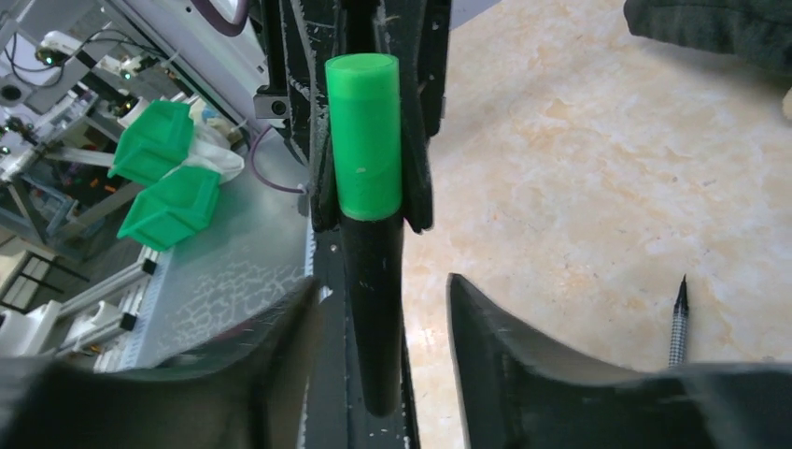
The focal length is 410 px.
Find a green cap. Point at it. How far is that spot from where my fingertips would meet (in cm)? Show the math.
Where the fingertips would meet: at (385, 283), depth ≈ 14.9 cm
Green cap: at (361, 74), depth ≈ 7.8 cm
Forward = object depth − fingertip depth = 7.8 − 14.9 = -7.1 cm
Right of the fingertips ≈ -0.3 cm
Down from the fingertips ≈ -5.0 cm
Straight-line distance = √(forward² + right² + down²) = √((-7.1)² + (-0.3)² + (-5.0)²) = 8.7 cm
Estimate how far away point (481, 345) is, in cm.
11.0
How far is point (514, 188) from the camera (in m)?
0.457
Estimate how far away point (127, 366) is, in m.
0.641
